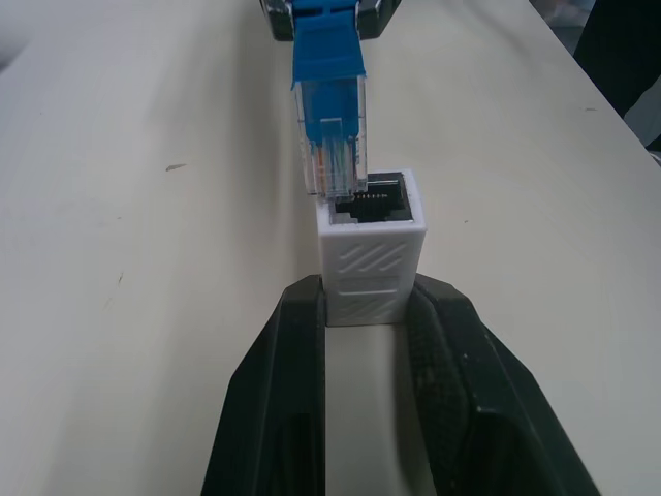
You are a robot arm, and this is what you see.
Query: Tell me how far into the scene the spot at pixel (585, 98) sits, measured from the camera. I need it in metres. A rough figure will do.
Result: 0.17
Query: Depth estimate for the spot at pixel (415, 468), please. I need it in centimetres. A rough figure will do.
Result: 8
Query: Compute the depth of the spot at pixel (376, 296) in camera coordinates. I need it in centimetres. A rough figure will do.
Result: 9
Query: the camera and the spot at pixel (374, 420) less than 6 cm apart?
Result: No.
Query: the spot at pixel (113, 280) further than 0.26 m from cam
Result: No.
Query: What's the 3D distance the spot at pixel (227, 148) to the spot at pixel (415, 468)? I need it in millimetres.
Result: 119
